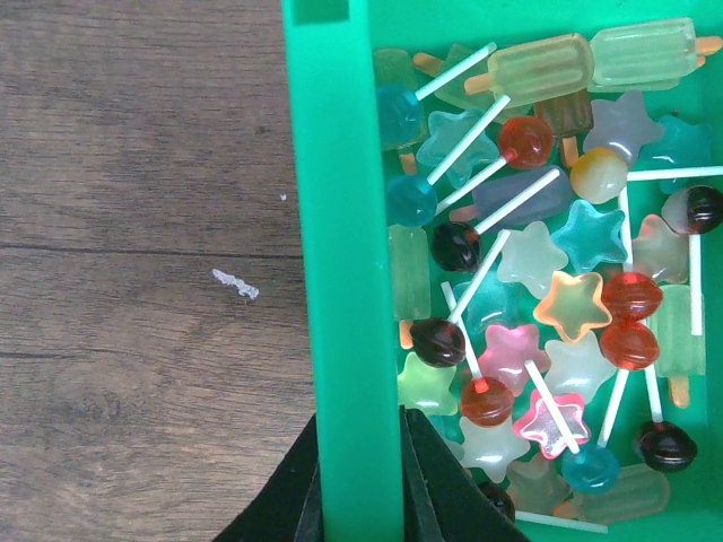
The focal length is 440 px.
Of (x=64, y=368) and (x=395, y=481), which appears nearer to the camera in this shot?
(x=395, y=481)

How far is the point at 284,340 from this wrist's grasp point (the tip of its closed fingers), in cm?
4.7

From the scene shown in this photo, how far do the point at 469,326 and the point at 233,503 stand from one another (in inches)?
3.55

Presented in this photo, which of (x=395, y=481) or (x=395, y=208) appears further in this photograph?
(x=395, y=208)

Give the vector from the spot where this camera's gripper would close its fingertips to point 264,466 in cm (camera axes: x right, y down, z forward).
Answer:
(-3.2, 2.4, 4.0)

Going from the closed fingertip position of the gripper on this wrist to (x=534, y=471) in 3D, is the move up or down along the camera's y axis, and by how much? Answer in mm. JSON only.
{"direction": "down", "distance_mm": 24}

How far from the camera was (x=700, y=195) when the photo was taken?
4.69 inches

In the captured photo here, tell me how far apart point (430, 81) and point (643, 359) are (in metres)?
0.096

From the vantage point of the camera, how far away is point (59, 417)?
13.2 centimetres

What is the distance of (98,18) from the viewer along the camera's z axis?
125mm

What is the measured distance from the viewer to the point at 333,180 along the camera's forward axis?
0.057m

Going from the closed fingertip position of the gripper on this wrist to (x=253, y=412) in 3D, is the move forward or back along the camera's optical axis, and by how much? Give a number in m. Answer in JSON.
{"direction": "forward", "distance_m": 0.039}

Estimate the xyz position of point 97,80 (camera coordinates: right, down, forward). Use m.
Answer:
(-0.077, -0.056, 0.126)

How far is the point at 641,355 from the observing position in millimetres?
120

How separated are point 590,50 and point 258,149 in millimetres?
95

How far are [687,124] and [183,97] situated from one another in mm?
143

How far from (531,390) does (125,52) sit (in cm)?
15.2

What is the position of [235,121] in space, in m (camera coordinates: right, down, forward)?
(-0.038, -0.044, 0.127)

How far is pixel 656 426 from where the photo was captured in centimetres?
12.8

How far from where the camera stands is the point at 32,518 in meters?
0.135

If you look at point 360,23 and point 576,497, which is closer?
point 360,23

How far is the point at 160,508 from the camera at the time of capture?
0.135m

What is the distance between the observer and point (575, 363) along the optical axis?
0.415ft

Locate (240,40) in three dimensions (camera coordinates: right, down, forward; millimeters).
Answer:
(-36, -67, 126)

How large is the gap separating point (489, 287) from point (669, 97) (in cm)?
7.4
